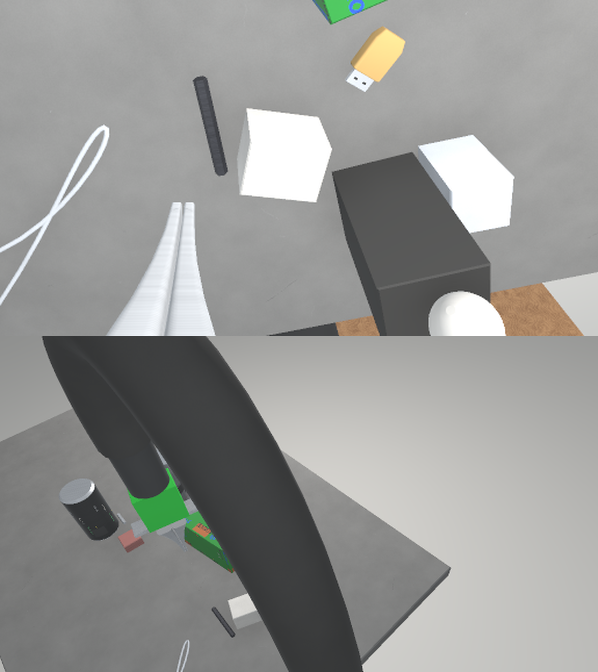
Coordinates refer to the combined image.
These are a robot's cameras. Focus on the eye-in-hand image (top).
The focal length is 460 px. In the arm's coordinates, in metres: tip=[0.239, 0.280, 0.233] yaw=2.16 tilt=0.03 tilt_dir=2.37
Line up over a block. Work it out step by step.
Block: at (282, 156)
Where the gripper would land: (201, 37)
Error right in the picture ≈ 0.045 m
Error up in the picture ≈ -0.054 m
Picture right, in the arm's axes = (cos(yaw), sin(yaw)) = (cos(2.16), sin(2.16)) = (-0.556, 0.831)
Picture up, in the arm's axes = (-sin(yaw), cos(yaw)) = (-0.831, -0.556)
Move = error right × picture right + error up × picture up = 0.045 × (-0.556, 0.831) + (-0.054) × (-0.831, -0.556) = (0.020, 0.067) m
Target = tip + move = (0.239, 0.280) + (0.020, 0.067) = (0.259, 0.347) m
Length of the move = √(0.020² + 0.067²) = 0.070 m
Lined up before the move (within 0.02 m)? 0.070 ≥ 0.02, so no
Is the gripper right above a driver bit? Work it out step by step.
Driver bit: at (210, 125)
Where the gripper would land: (201, 37)
Error right in the picture ≈ 0.005 m
Error up in the picture ≈ -0.052 m
Picture right, in the arm's axes = (cos(yaw), sin(yaw)) = (cos(2.16), sin(2.16)) = (-0.556, 0.831)
Picture up, in the arm's axes = (-sin(yaw), cos(yaw)) = (-0.831, -0.556)
Move = error right × picture right + error up × picture up = 0.005 × (-0.556, 0.831) + (-0.052) × (-0.831, -0.556) = (0.040, 0.033) m
Target = tip + move = (0.239, 0.280) + (0.040, 0.033) = (0.279, 0.313) m
Length of the move = √(0.040² + 0.033²) = 0.052 m
Lined up (within 0.02 m)? 0.052 ≥ 0.02, so no
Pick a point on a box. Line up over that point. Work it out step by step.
Box: at (405, 243)
Where the gripper would land: (201, 37)
Error right in the picture ≈ 0.105 m
Error up in the picture ≈ -0.084 m
Picture right, in the arm's axes = (cos(yaw), sin(yaw)) = (cos(2.16), sin(2.16)) = (-0.556, 0.831)
Picture up, in the arm's axes = (-sin(yaw), cos(yaw)) = (-0.831, -0.556)
Move = error right × picture right + error up × picture up = 0.105 × (-0.556, 0.831) + (-0.084) × (-0.831, -0.556) = (0.011, 0.134) m
Target = tip + move = (0.239, 0.280) + (0.011, 0.134) = (0.250, 0.414) m
Length of the move = √(0.011² + 0.134²) = 0.134 m
Lined up before the move (within 0.02 m)? 0.134 ≥ 0.02, so no
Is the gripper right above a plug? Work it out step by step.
Plug: at (375, 58)
Where the gripper would land: (201, 37)
Error right in the picture ≈ 0.097 m
Error up in the picture ≈ -0.008 m
Picture right, in the arm's axes = (cos(yaw), sin(yaw)) = (cos(2.16), sin(2.16)) = (-0.556, 0.831)
Picture up, in the arm's axes = (-sin(yaw), cos(yaw)) = (-0.831, -0.556)
Move = error right × picture right + error up × picture up = 0.097 × (-0.556, 0.831) + (-0.008) × (-0.831, -0.556) = (-0.047, 0.085) m
Target = tip + move = (0.239, 0.280) + (-0.047, 0.085) = (0.192, 0.365) m
Length of the move = √((-0.047)² + 0.085²) = 0.097 m
Lined up (within 0.02 m)? 0.097 ≥ 0.02, so no
